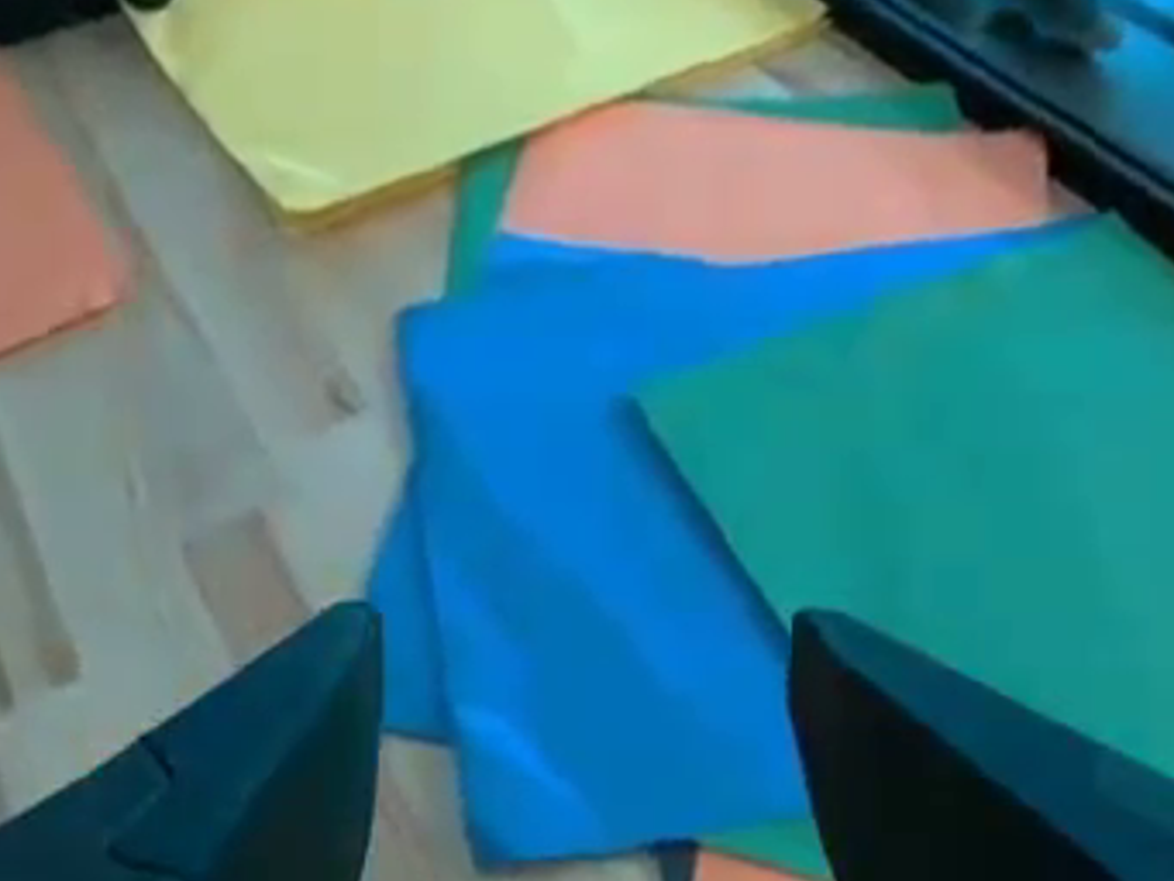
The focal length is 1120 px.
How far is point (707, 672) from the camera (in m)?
0.345
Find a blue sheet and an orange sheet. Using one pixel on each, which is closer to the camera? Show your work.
Blue sheet: at (576, 603), depth ≈ 36.3 cm
Orange sheet: at (738, 187), depth ≈ 49.4 cm
Depths: 36.3 < 49.4
Answer: blue sheet
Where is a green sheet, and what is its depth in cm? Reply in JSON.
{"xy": [1020, 466], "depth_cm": 38.8}
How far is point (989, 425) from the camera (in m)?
0.401
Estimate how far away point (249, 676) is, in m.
0.086
